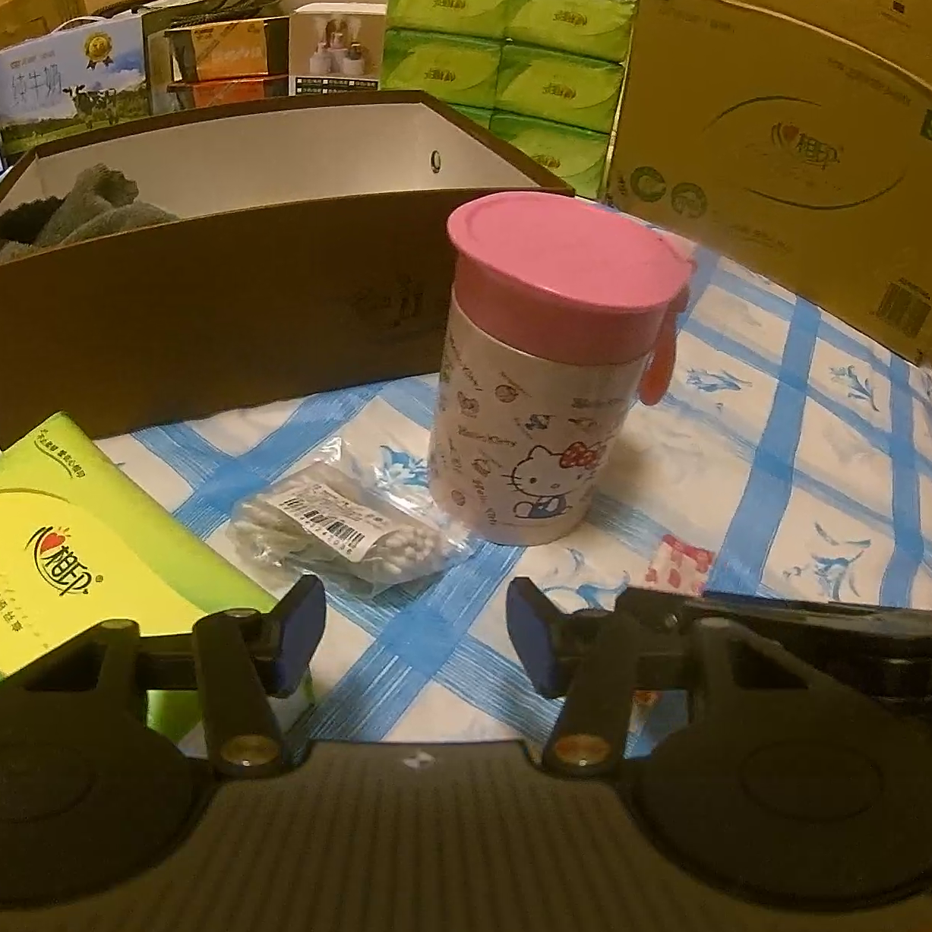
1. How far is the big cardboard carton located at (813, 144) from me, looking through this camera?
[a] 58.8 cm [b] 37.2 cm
b
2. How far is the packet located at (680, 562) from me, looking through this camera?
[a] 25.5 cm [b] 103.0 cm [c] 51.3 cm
a
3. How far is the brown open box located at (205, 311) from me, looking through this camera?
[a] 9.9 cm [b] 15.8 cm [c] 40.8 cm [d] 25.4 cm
d
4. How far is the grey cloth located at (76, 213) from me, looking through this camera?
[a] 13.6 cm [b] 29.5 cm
b
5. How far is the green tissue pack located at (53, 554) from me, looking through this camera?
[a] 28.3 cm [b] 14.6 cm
b
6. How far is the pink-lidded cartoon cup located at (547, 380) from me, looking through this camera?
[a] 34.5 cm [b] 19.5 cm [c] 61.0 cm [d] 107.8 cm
b
